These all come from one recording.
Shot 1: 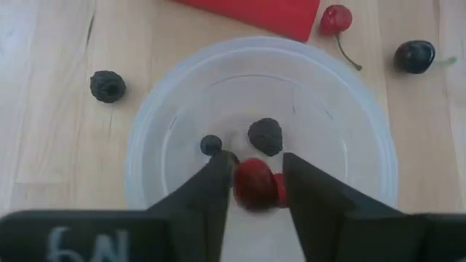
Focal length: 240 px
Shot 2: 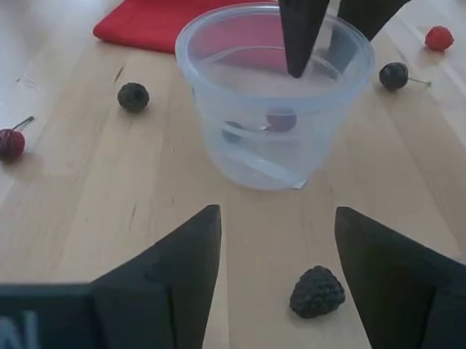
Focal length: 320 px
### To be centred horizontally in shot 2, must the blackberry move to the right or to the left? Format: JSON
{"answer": "left"}

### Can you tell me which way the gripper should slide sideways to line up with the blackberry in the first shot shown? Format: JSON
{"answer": "left"}

